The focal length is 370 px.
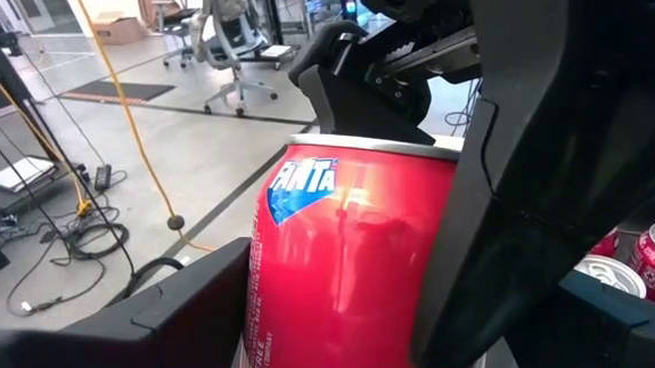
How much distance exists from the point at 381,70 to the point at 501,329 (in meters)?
0.101

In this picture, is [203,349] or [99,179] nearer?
[203,349]

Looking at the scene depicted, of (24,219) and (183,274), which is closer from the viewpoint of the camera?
(183,274)

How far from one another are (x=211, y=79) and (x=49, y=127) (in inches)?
59.14

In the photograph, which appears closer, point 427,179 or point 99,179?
point 427,179

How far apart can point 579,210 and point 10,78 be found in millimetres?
3343

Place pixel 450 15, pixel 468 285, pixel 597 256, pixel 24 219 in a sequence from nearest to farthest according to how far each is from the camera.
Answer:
pixel 468 285
pixel 450 15
pixel 597 256
pixel 24 219

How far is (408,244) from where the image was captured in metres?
0.068

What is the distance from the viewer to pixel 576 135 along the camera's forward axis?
0.179ft

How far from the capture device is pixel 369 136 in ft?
0.451

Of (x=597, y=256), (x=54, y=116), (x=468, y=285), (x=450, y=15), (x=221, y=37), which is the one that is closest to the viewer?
(x=468, y=285)

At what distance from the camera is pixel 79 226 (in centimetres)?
209.0

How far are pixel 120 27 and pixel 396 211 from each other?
5.806 meters

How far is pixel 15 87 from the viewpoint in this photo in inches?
100.27

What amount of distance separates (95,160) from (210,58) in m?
1.173

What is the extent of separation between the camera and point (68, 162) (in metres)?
2.414

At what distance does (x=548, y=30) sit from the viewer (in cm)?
5.0

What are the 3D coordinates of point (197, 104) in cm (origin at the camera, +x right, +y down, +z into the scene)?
(-117.8, -72.6, 340.8)

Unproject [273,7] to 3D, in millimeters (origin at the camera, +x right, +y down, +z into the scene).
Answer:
(-500, -1665, 3503)

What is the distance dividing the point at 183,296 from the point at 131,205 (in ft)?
7.965

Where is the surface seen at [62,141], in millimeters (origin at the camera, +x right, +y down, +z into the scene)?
(-2091, -332, 2972)

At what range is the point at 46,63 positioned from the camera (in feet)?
14.657

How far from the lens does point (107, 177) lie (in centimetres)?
248.3
